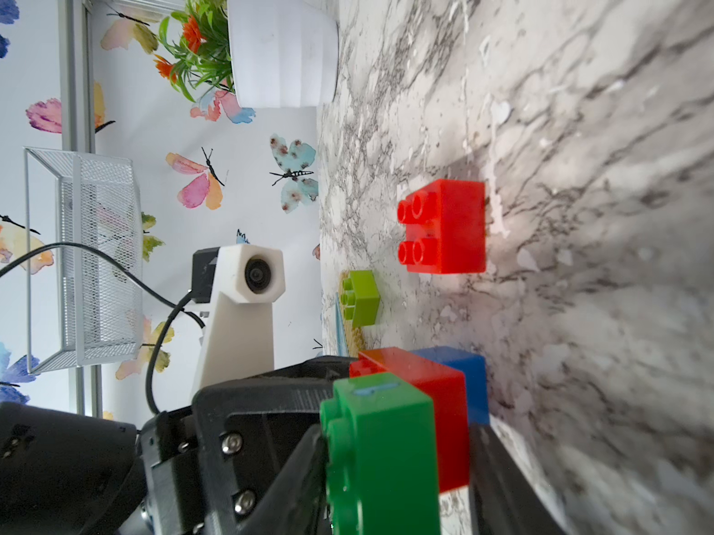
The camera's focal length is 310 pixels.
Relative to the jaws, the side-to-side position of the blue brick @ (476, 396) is 0.03 metres to the right.
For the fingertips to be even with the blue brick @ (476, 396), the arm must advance 0.02 metres.
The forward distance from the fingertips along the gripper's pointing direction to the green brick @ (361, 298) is 0.14 metres.
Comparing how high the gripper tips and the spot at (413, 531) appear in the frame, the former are higher.
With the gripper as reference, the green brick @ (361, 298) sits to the left.
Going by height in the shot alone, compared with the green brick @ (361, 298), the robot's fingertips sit lower.
